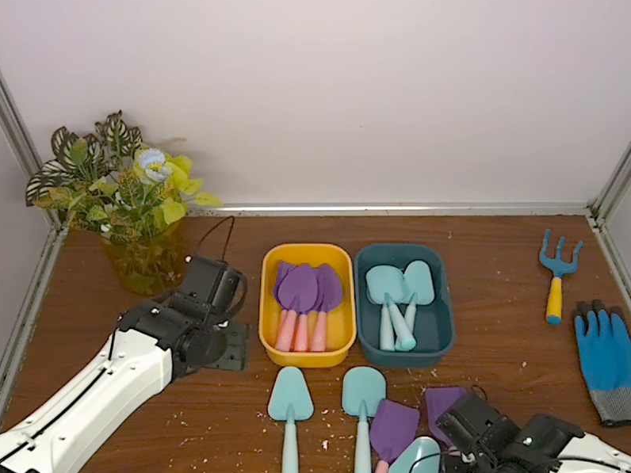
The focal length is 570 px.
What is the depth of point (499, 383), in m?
0.97
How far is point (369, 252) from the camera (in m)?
1.07
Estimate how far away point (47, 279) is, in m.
1.15
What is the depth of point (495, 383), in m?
0.97
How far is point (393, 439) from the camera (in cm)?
89.7
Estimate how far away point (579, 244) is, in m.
1.15
